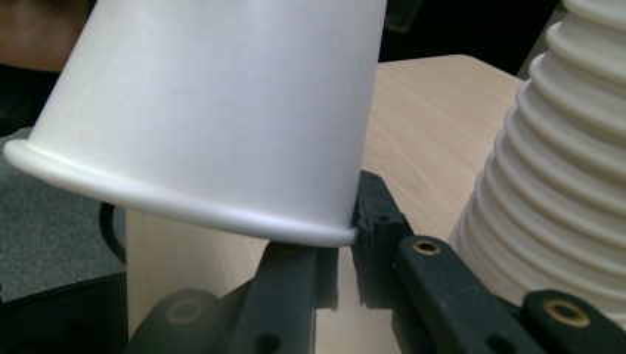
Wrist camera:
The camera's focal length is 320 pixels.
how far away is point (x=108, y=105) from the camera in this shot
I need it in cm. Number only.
6.5
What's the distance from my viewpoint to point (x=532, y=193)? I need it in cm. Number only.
12.3
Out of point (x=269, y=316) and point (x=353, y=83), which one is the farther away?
point (x=353, y=83)
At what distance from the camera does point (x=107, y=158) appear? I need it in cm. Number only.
6.3
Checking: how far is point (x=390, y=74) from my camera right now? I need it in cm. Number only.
51.4
